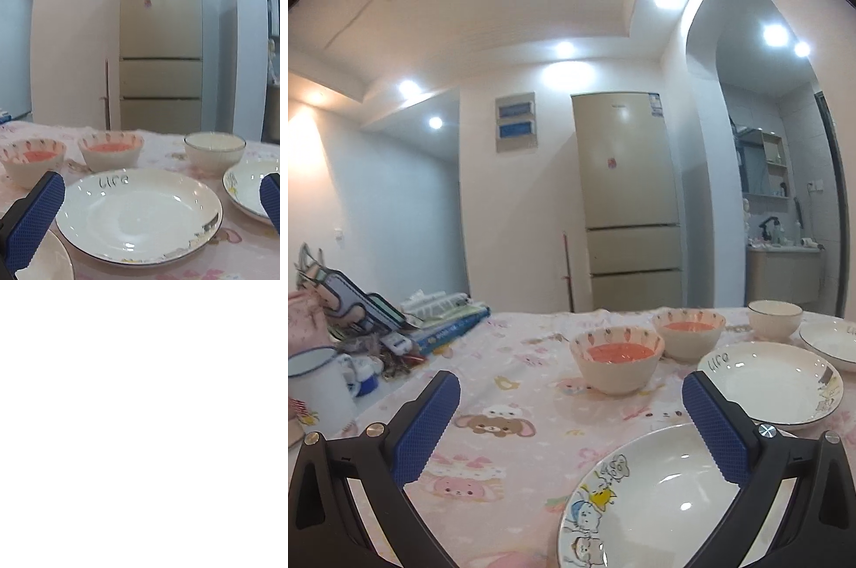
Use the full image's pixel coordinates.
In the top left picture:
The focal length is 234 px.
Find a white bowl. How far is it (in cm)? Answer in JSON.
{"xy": [214, 153], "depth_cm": 37.3}
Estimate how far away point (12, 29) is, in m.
3.03
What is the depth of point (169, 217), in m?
0.28
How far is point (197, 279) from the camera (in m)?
0.18
